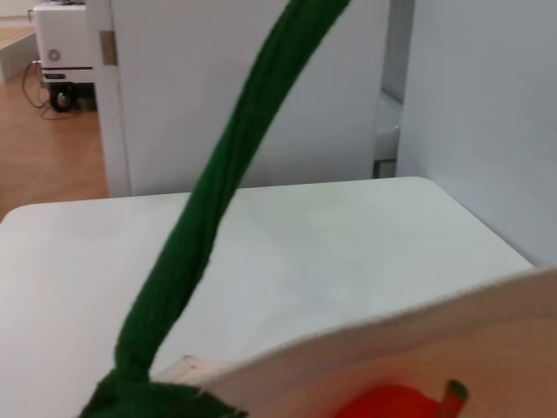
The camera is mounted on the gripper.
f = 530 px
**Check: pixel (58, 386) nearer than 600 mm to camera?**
yep

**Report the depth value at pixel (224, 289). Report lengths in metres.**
That's 0.550 m.

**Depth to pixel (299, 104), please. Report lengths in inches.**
32.6 in, roughly.

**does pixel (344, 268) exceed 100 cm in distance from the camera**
nope

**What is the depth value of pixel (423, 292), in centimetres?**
54.9 cm or so.

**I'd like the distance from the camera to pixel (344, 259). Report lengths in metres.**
0.605 m from the camera.

